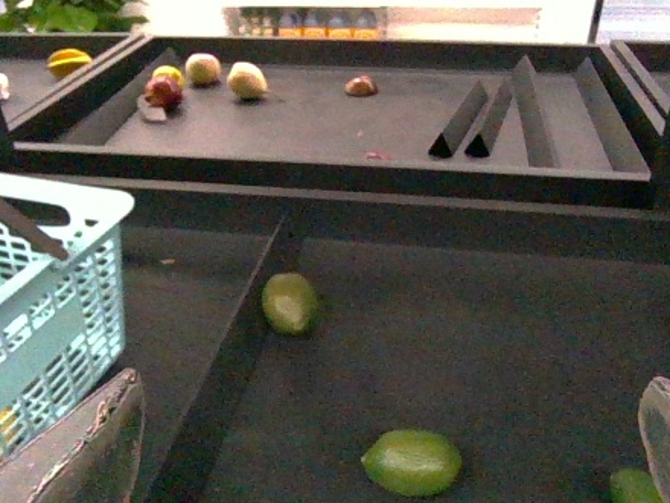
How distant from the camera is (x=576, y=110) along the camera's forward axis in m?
1.306

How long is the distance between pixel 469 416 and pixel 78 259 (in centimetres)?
39.6

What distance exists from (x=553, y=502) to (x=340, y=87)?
1147 mm

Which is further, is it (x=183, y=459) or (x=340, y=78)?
(x=340, y=78)

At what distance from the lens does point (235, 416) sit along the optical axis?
60.9 centimetres

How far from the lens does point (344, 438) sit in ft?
1.924

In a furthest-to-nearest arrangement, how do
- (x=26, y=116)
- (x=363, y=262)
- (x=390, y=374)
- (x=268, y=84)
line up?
(x=268, y=84)
(x=26, y=116)
(x=363, y=262)
(x=390, y=374)

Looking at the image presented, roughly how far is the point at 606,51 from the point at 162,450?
1.346 metres

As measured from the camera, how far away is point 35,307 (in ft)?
1.663

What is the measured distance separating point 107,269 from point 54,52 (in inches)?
55.48

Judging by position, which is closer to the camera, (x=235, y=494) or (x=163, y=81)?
(x=235, y=494)

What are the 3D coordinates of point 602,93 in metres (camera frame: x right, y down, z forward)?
(0.572, -0.338, 1.289)

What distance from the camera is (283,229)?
33.80 inches

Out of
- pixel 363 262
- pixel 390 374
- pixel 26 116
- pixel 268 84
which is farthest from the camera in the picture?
pixel 268 84

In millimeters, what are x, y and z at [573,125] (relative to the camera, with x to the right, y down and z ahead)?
(487, -257, 1232)

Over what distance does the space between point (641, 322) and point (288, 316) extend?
42.6 centimetres

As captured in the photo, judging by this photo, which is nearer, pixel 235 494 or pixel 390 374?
pixel 235 494

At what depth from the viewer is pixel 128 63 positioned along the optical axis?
153.9 centimetres

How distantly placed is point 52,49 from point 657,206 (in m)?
1.625

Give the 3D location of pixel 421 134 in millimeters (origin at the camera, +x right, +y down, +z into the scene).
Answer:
(173, -234, 1222)

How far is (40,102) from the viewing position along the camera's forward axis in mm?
1243

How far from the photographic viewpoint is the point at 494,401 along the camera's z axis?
24.48 inches

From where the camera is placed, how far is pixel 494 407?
0.614 meters
